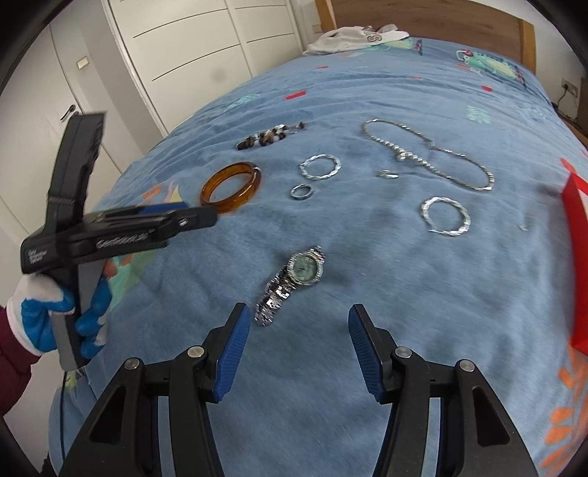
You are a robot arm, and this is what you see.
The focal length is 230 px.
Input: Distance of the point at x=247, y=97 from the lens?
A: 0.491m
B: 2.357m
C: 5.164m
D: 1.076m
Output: A
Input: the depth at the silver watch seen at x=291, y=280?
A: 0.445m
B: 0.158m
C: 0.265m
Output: B
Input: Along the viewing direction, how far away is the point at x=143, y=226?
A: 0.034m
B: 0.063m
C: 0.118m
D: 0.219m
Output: C
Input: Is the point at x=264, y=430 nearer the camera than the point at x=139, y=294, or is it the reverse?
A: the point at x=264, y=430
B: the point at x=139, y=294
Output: A
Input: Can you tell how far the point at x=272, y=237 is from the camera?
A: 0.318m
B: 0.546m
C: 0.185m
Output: C
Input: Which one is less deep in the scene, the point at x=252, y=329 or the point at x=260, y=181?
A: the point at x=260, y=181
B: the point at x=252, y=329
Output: B
